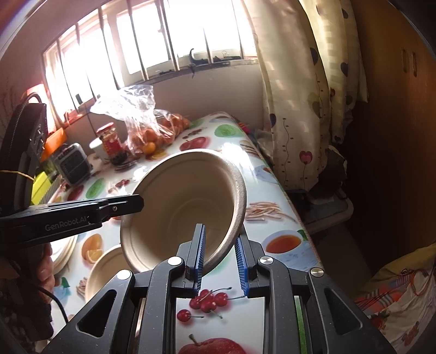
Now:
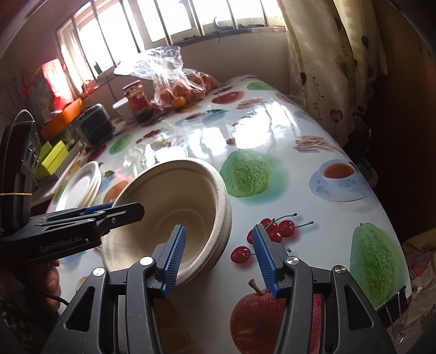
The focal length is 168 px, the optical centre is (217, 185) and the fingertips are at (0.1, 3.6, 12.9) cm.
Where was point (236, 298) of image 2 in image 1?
[180, 345]
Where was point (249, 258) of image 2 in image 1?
[189, 319]
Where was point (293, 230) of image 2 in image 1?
[226, 301]
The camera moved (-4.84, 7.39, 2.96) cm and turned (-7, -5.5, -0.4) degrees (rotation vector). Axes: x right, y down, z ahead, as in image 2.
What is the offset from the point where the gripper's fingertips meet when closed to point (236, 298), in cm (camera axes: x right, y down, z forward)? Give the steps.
In image 1: (180, 345)
Lens distortion: too large to triangulate
Estimated depth ≈ 12.3 cm
Right of the camera ≈ 1.6 cm
Down from the camera ≈ 10.0 cm
Offset = (right, down, depth) − fingertips = (1.6, 10.0, 12.3) − (0.1, 3.6, 12.9) = (1.5, 6.4, -0.6) cm
Is that point where the fingertips would close? no
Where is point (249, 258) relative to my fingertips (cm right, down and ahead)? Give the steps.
In image 1: (189, 319)
Lens distortion: too large to triangulate
Estimated depth ≈ 14.5 cm
Right of the camera ≈ 3.0 cm
Down from the camera ≈ 6.9 cm
Offset = (right, down, depth) − fingertips = (3.0, 6.9, 14.5) − (0.1, 3.6, 12.9) = (2.9, 3.3, 1.6) cm
Is that point where the fingertips would close? no
